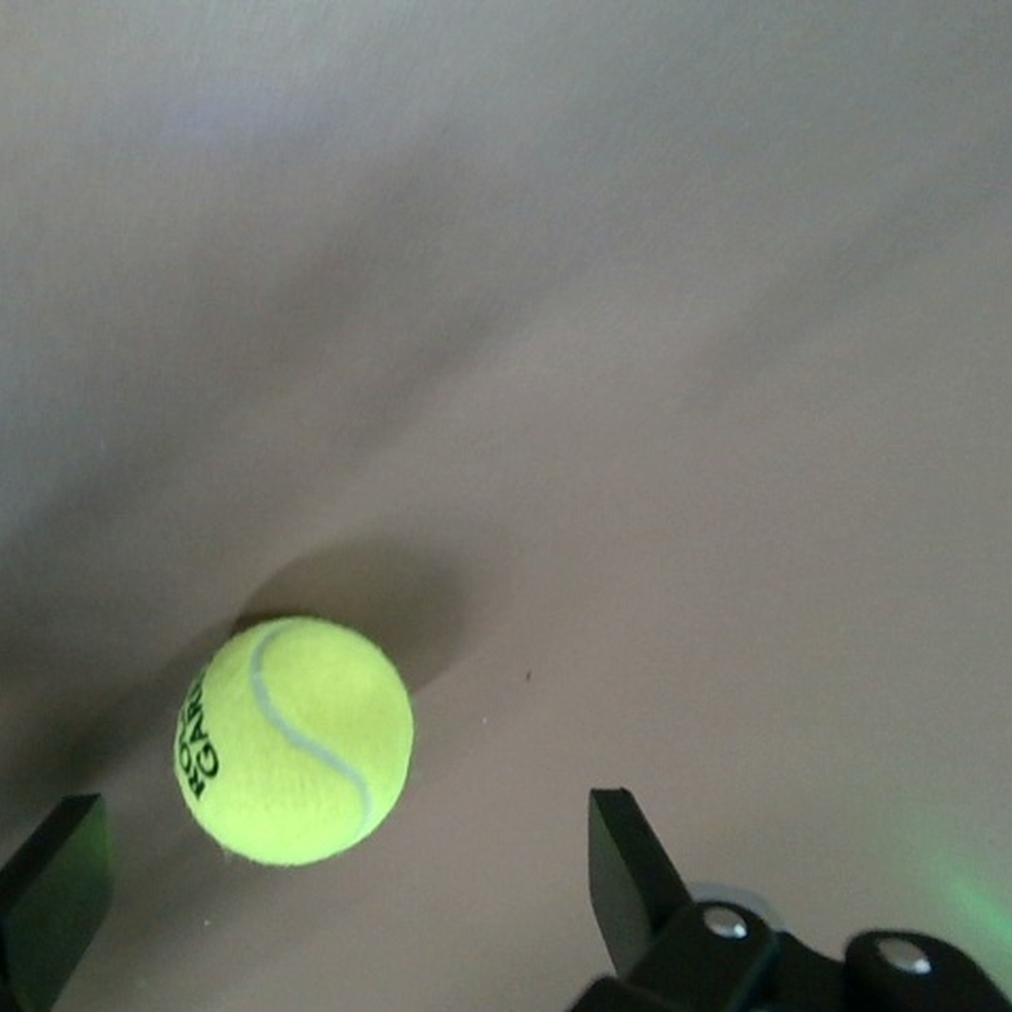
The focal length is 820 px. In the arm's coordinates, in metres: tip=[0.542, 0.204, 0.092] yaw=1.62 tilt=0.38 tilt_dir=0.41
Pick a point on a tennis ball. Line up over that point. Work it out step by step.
Tennis ball: at (294, 743)
Spot straight below the gripper: (319, 561)
Gap right in the image ≈ -0.012 m
Gap up in the image ≈ -0.018 m
Image right, in the arm's axes = (cos(yaw), sin(yaw)) = (cos(1.62), sin(1.62)) = (-0.049, 0.999)
Image up, in the arm's axes = (-sin(yaw), cos(yaw)) = (-0.999, -0.049)
Move = gap right · image right + gap up · image up = -0.012 · (-0.049, 0.999) + (-0.018) · (-0.999, -0.049) = (0.019, -0.011) m
Target = tip + move = (0.542, 0.204) + (0.019, -0.011) = (0.561, 0.193) m
Distance to move = √(0.019² + (-0.011)²) = 0.022 m
Lined up already (within 0.02 m)? 0.022 ≥ 0.02, so no
